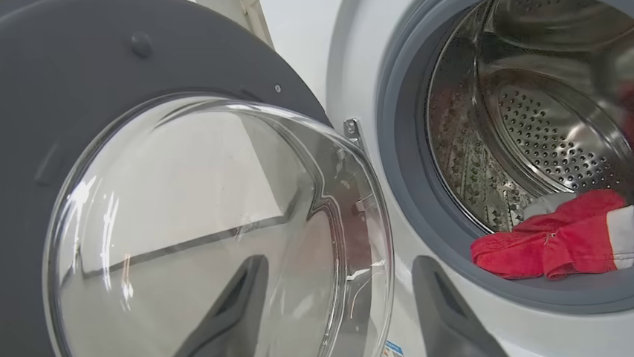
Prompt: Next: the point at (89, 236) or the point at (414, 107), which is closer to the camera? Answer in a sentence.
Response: That would be the point at (89, 236).

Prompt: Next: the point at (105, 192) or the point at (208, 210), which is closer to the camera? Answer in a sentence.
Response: That would be the point at (105, 192).

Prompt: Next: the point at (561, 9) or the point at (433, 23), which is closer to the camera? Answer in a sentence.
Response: That would be the point at (433, 23).

